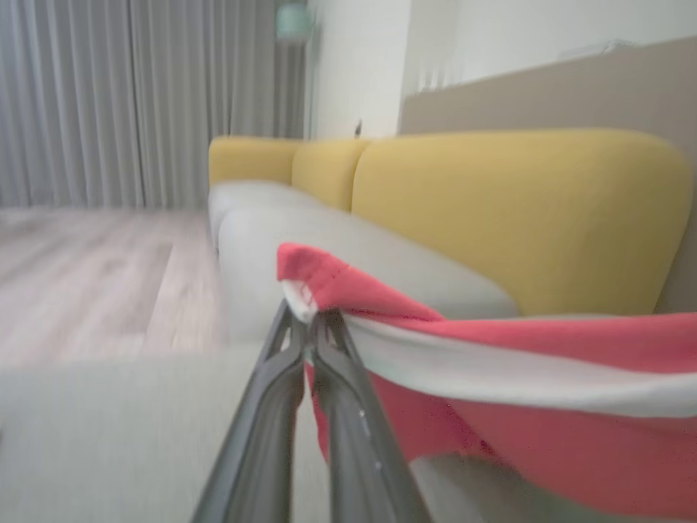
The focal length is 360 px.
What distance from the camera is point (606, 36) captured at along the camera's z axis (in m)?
1.229

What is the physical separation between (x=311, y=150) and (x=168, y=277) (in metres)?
1.210

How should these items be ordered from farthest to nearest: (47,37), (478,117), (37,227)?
(47,37) > (37,227) > (478,117)

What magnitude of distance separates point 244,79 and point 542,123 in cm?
294.7

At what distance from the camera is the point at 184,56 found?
3.032 meters

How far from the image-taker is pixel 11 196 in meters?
2.767

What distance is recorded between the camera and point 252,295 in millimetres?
690

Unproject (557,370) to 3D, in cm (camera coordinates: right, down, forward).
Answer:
(6.6, 3.5, 11.8)

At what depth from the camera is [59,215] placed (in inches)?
102.65

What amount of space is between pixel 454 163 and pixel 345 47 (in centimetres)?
195.2

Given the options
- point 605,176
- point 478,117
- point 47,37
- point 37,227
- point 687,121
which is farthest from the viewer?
point 47,37

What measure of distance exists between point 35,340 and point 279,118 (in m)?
3.042

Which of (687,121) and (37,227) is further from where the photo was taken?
(37,227)

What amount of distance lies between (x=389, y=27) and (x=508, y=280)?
5.592 feet

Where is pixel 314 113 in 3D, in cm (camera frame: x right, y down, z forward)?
(-31.2, -134.6, 326.9)

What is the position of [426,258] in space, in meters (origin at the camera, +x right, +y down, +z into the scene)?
(0.193, -0.007, 0.922)

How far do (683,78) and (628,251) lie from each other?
409 millimetres

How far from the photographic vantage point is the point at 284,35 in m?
2.897

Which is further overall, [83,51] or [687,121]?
[83,51]

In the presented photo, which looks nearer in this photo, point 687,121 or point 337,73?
point 687,121

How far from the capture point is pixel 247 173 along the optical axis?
8.776ft

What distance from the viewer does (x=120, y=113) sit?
2.948m

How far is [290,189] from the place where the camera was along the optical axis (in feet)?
7.036
